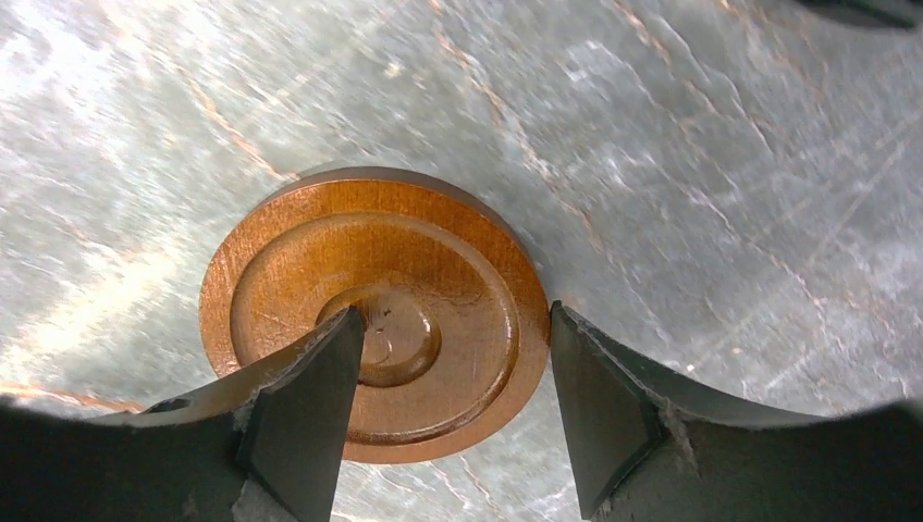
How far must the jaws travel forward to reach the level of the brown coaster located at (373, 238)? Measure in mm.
about 12 mm
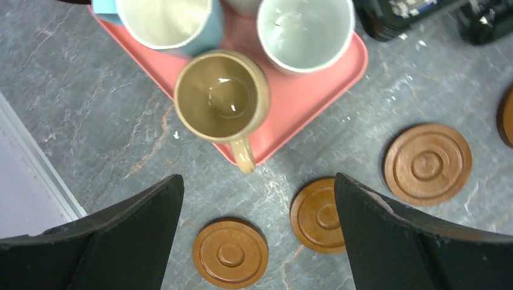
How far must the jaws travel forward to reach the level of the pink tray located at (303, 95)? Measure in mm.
about 180 mm
